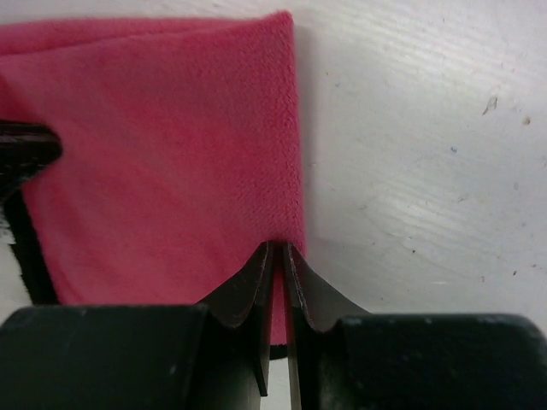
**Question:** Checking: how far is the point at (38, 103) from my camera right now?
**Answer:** 14.6 centimeters

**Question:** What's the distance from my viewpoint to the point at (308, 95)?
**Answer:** 13.7 centimeters

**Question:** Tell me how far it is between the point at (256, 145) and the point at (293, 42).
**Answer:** 4.2 centimeters

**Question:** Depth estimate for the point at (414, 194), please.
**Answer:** 14.6 centimeters

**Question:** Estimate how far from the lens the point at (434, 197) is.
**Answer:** 14.5 centimeters

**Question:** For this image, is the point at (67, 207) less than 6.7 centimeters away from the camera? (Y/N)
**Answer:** N

